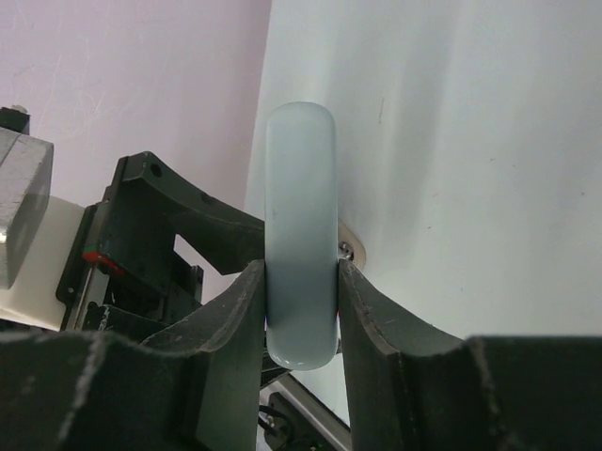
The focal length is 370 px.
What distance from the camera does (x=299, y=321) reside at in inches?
5.32

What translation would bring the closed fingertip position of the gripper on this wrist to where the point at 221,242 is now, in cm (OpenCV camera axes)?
(-5.0, -0.8, 7.4)

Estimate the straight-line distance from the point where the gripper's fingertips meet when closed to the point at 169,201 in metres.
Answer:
0.09

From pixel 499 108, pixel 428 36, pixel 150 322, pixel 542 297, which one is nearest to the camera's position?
pixel 150 322

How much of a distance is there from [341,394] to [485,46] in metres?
0.34

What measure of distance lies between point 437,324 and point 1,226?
0.930 ft

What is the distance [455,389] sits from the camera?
4.3cm

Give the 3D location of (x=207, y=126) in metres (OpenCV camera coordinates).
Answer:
(-0.147, -0.152, 0.549)

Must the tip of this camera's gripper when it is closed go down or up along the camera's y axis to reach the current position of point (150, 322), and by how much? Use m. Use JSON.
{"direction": "down", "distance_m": 0.025}

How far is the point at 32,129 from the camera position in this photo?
0.44m

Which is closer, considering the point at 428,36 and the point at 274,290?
the point at 274,290

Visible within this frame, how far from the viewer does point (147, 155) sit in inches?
7.42

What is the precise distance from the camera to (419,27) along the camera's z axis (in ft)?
1.05

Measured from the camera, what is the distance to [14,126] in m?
0.12

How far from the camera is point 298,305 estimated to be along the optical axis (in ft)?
0.44

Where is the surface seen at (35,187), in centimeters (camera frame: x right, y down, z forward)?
(-9.3, -1.4, 12.5)

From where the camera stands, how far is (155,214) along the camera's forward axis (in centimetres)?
19.6

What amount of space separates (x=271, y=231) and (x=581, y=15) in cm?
24.2

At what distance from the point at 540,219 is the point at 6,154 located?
0.28 metres

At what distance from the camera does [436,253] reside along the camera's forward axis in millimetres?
299

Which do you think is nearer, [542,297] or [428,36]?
[542,297]

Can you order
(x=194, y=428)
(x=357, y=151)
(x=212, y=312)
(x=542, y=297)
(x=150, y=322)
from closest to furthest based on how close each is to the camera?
(x=194, y=428) < (x=212, y=312) < (x=150, y=322) < (x=542, y=297) < (x=357, y=151)

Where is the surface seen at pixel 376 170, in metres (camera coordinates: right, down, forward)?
(0.069, -0.055, 0.355)

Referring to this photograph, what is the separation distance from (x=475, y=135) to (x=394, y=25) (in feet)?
0.48

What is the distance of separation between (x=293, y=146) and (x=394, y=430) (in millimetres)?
101

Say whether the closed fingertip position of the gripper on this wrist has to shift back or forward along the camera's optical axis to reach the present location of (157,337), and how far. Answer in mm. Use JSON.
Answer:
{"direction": "back", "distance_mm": 75}

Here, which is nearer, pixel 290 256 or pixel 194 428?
pixel 194 428
